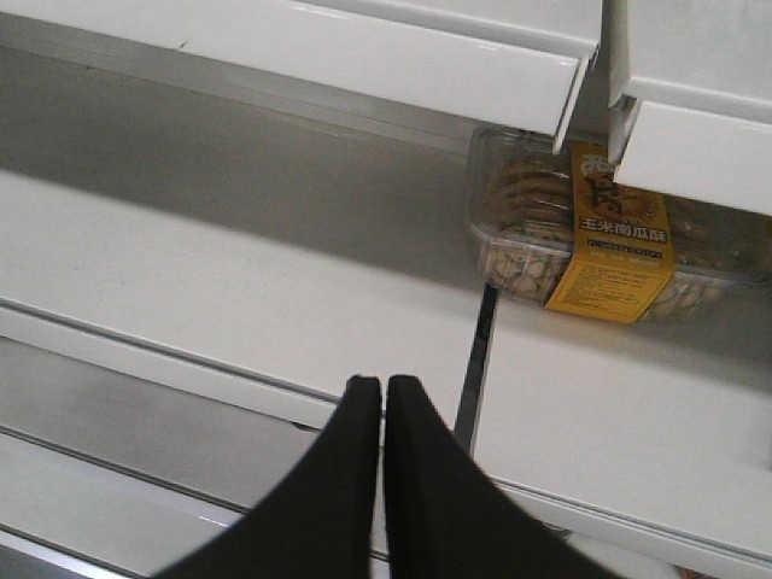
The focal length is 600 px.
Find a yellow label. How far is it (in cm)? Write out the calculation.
Location: (620, 268)
Edge pixels: (574, 228), (671, 243)
Apparent span = √((671 − 574)² + (243 − 228)²) = 98 px
Real span ≈ 7.0 cm
Distance = focal length × real span ÷ apparent span = 600 × 7.0 ÷ 98 = 42.9 cm
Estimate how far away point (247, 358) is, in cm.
45.5
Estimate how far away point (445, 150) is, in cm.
65.4
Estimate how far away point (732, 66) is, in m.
0.211
